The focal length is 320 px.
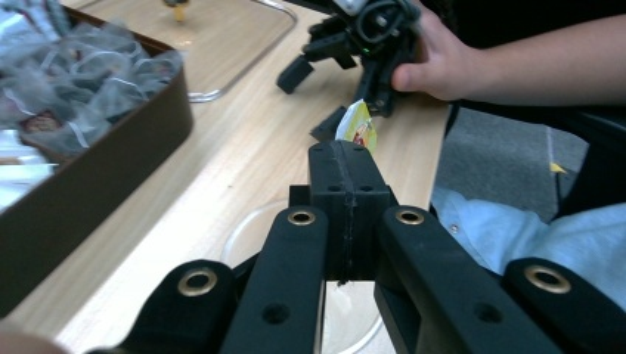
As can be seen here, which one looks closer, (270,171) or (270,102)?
(270,171)

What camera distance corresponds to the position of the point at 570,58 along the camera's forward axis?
0.315m

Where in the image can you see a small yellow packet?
[358, 129]

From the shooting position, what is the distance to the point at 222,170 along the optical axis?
274 millimetres

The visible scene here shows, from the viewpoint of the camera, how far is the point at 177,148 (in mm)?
282

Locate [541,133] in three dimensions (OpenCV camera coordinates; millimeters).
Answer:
(976, -188, 1362)

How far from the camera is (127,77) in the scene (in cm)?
23.9

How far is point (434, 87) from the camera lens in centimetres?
29.3

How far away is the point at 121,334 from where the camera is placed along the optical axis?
18.9cm

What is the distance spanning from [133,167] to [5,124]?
2.97 inches

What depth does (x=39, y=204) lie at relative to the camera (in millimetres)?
179

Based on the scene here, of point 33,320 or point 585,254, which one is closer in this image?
point 33,320

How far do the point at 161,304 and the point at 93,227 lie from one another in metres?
0.213

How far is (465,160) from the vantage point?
120.1cm

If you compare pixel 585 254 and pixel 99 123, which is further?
pixel 585 254

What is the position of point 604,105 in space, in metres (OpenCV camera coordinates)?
(0.322, -0.079, 0.352)

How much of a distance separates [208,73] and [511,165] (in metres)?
1.225

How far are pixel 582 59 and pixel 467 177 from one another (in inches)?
34.92
